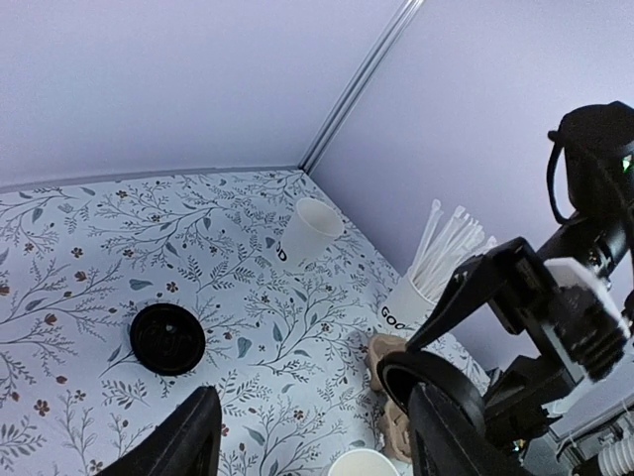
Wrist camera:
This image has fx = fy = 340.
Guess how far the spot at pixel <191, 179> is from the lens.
611 mm
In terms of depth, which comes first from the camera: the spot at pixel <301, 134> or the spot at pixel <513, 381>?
the spot at pixel <513, 381>
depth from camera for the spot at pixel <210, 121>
598 mm
